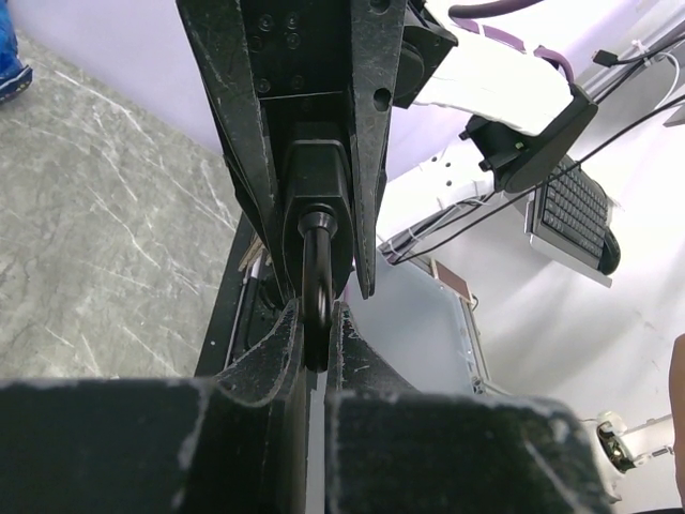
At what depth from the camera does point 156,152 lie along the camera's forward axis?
2.012ft

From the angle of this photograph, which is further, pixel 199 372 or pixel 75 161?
pixel 75 161

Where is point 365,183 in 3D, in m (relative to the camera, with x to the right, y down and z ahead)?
(0.010, -0.030, 0.167)

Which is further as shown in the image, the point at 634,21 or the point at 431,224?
the point at 431,224

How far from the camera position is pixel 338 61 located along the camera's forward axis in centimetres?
17.3

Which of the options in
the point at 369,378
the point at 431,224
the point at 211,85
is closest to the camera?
the point at 369,378

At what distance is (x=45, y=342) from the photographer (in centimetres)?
37.7

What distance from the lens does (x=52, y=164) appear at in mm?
487

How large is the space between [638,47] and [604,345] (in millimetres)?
1038

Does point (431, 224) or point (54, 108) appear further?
point (431, 224)

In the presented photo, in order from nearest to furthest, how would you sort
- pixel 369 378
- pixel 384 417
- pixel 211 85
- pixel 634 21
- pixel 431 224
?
pixel 384 417
pixel 369 378
pixel 211 85
pixel 634 21
pixel 431 224

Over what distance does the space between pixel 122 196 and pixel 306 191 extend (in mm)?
471

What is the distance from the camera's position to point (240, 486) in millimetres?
47

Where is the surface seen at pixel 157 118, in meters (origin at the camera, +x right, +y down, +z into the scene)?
(-0.291, -0.224, 0.660)

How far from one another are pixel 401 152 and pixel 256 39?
24.99 inches

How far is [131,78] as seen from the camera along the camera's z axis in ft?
2.177

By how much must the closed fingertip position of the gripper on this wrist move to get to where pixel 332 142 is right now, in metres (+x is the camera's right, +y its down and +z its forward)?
(0.003, -0.062, 0.011)

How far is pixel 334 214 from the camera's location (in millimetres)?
143

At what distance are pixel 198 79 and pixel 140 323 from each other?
0.420m

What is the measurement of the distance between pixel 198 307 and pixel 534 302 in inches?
39.39

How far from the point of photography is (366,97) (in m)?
0.160

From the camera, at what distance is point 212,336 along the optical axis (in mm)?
499

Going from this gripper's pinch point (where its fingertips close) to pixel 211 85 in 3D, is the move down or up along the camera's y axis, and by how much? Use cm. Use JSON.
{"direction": "up", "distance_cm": 8.1}

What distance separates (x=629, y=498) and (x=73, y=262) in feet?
3.649

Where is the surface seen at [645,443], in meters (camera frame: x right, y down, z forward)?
(0.615, 0.371, 0.836)

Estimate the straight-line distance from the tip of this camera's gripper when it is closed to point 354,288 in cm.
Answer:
59.7

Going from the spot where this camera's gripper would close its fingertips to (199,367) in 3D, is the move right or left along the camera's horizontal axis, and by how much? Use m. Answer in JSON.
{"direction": "left", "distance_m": 0.151}
